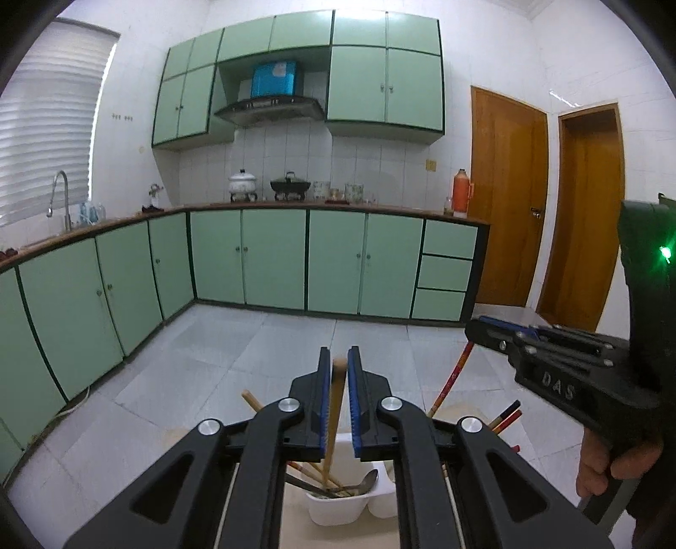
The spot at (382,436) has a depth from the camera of 0.07 m.
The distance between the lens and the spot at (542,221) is 1.86 m.
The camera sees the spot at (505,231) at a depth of 1.96 m.
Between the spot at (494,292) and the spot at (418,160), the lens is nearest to the spot at (418,160).
